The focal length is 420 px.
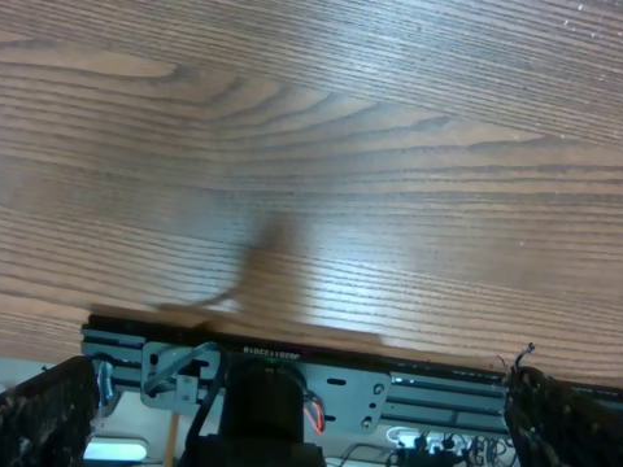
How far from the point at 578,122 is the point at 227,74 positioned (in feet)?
0.790

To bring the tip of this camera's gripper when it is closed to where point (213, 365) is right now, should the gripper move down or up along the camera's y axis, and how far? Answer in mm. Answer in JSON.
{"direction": "down", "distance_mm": 72}

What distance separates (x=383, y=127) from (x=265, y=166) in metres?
0.086

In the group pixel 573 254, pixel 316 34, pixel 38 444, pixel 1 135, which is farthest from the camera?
pixel 573 254

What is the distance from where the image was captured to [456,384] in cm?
36.2

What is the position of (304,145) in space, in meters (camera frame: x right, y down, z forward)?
(-0.005, -0.061, 0.293)

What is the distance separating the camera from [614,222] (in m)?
0.321

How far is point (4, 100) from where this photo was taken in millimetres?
277

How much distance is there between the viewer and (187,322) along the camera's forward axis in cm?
35.0

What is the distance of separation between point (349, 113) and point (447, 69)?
69 mm

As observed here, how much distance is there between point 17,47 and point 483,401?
0.444 meters

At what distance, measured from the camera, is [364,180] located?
304 millimetres

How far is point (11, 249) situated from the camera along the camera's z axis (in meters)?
0.321

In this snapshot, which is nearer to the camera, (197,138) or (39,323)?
(197,138)

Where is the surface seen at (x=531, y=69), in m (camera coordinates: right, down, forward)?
(0.144, -0.108, 0.276)

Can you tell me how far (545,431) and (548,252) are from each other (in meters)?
0.287

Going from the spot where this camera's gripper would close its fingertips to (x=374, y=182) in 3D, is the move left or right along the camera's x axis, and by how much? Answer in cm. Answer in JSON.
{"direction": "right", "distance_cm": 4.7}

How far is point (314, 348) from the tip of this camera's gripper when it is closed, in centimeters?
27.6

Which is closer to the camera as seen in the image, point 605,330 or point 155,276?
point 155,276

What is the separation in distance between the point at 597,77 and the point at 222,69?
0.812 ft

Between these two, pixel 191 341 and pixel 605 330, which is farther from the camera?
pixel 605 330

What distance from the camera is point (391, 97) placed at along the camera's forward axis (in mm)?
281

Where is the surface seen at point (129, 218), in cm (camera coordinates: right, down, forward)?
(-13.6, -1.1, 31.2)

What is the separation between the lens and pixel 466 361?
0.373m

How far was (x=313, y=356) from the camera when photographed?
1.124 ft

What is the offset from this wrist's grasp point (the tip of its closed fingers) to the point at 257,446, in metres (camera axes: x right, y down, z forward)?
(-0.029, 0.086, 0.141)

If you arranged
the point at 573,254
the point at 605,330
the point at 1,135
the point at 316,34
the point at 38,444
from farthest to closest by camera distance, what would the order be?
1. the point at 605,330
2. the point at 573,254
3. the point at 1,135
4. the point at 316,34
5. the point at 38,444
